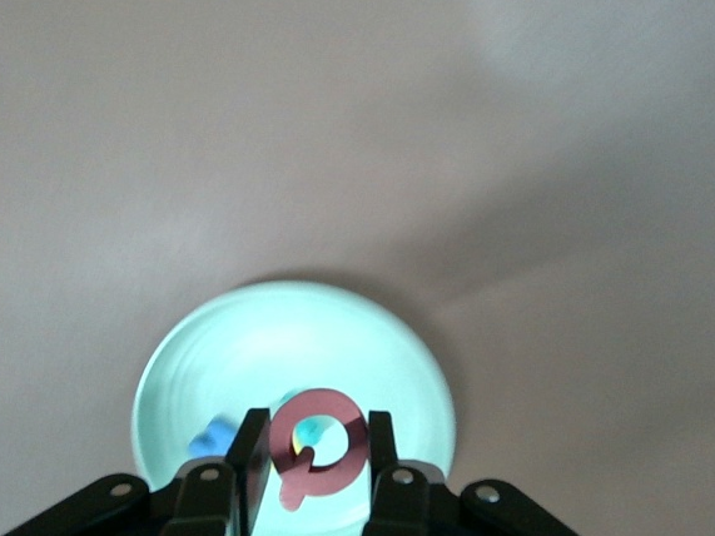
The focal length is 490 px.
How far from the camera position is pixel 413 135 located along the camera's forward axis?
11.57 inches

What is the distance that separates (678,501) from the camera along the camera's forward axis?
337 millimetres

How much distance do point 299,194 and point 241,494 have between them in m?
0.206

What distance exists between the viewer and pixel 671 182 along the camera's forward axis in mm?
298

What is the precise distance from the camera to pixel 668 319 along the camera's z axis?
0.313 m

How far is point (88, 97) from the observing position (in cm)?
29.1

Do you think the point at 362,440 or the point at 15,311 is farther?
the point at 15,311

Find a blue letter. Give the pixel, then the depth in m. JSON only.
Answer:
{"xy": [210, 440], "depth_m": 0.321}

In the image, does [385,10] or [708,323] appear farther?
[708,323]

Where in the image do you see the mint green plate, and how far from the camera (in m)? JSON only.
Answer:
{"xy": [232, 352], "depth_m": 0.311}

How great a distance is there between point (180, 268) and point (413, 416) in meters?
0.177

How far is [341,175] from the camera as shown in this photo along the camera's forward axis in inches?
11.75

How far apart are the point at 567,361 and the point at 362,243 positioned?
155 millimetres

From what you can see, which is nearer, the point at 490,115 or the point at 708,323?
the point at 490,115

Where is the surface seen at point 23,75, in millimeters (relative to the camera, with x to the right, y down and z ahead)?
(-204, -117, 289)

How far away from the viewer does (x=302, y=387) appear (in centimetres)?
31.7

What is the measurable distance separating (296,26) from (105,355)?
24.3 centimetres

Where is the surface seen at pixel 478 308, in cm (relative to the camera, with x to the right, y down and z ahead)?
(7.8, 2.6, 31.3)

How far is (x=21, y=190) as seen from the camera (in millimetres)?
302
